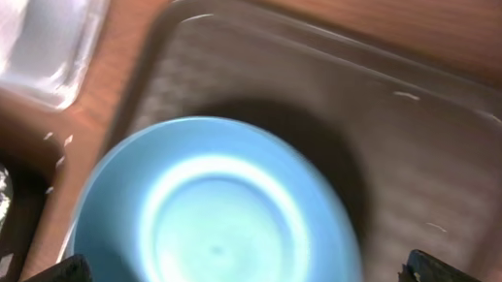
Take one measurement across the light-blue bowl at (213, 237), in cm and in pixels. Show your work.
True size: about 20.5 cm
Edges: (75, 228), (352, 229)
Size in pixels = sqrt((352 - 75)^2 + (229 - 228)^2) = 277 px
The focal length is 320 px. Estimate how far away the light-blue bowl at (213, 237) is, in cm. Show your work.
Depth = focal length * true size / size in pixels = 320 * 20.5 / 277 = 23.7 cm
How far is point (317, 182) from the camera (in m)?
0.23
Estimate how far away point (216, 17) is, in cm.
25.7
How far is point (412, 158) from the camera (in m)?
0.22
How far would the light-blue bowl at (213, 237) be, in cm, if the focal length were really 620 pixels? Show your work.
Depth = focal length * true size / size in pixels = 620 * 20.5 / 277 = 45.9 cm
